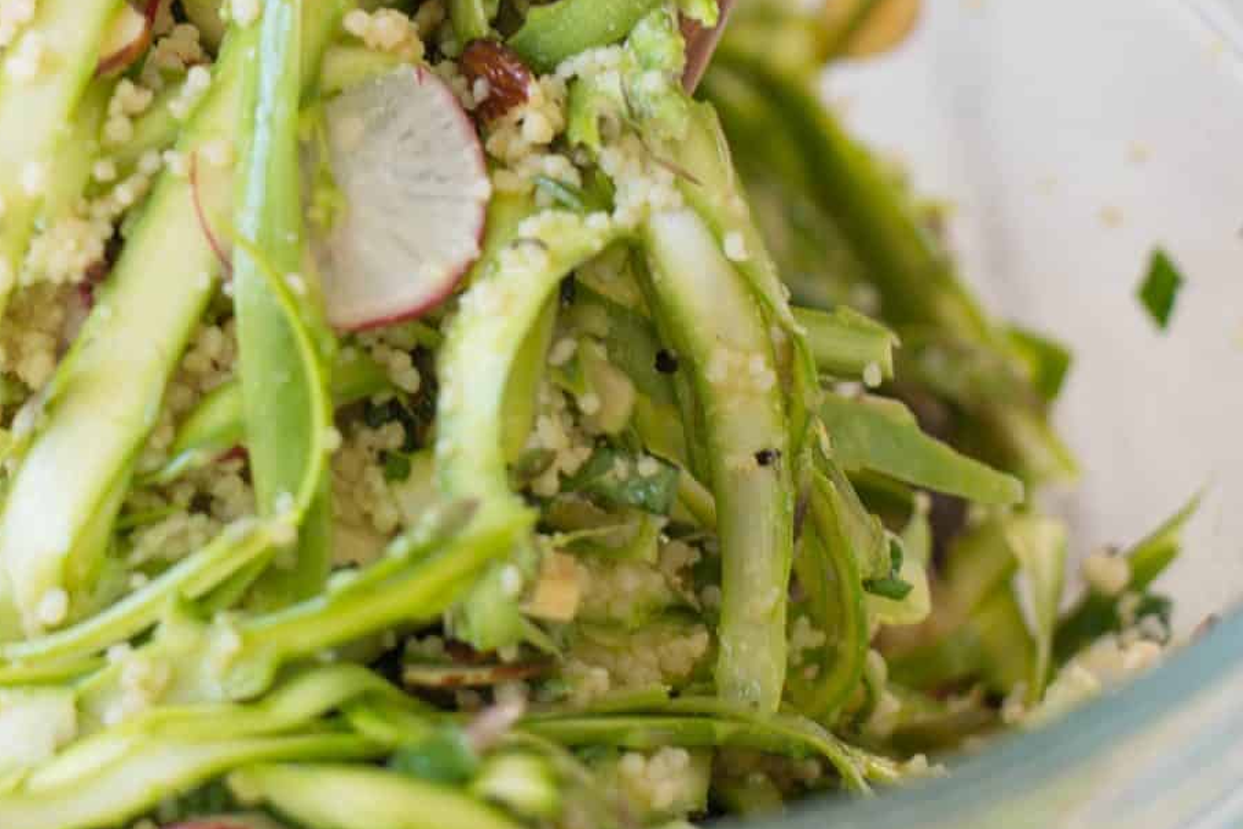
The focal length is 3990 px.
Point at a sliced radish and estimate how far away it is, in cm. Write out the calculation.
Position in the image: (382, 201)
Edge pixels: (222, 260), (477, 136)
Span in the image = √((477 - 222)² + (260 - 136)²) = 284 px
Physical span ≈ 3.4 cm
Depth = focal length · physical span / span in the image = 3990 · 3.4 / 284 = 47.8 cm
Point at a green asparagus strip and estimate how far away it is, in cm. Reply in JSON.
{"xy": [278, 260], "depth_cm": 46.5}
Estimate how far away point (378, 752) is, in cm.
45.1
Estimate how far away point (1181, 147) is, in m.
0.600
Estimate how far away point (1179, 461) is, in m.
0.581
